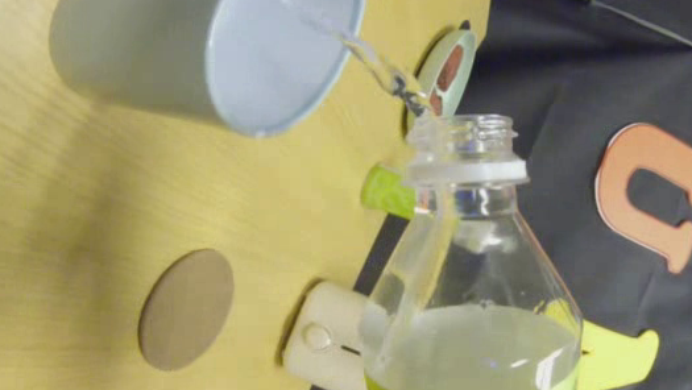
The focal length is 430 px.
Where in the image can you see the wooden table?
(8, 200)

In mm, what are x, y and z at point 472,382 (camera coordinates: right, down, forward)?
(27, 50, 87)

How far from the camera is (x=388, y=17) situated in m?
0.475

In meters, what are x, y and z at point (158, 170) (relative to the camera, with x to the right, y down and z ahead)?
(-0.131, -0.023, 0.271)

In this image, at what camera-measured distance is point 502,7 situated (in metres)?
0.860

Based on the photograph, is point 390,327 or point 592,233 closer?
point 390,327

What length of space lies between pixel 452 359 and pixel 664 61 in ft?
3.420

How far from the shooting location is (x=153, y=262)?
293mm

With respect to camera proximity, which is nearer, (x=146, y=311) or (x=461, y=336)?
(x=461, y=336)

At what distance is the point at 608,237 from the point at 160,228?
0.772m

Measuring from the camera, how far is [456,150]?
106mm

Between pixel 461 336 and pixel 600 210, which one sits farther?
pixel 600 210

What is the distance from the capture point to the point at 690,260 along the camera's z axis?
66.4 centimetres

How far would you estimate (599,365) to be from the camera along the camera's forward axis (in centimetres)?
65.5

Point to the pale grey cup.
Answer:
[206, 25]

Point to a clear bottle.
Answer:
(476, 348)

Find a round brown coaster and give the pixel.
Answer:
(186,308)

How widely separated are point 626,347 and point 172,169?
0.847 m

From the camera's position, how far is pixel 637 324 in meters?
0.662

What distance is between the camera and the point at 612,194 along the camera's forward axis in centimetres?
72.3

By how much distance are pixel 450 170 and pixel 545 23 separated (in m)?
0.949
